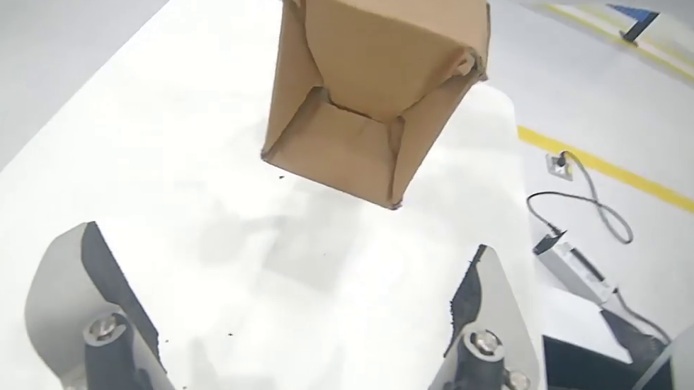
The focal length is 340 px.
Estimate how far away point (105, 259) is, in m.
0.09
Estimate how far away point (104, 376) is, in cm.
6.7
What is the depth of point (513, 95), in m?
1.74
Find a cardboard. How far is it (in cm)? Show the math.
Pixel: (379, 59)
Edge pixels: (279, 42), (455, 108)
Apparent span = √((455 - 279)² + (108 - 42)²) = 188 px
Real span ≈ 7.3 cm
Distance from the camera = focal length × real span / apparent span = 340 × 7.3 / 188 = 13.2 cm
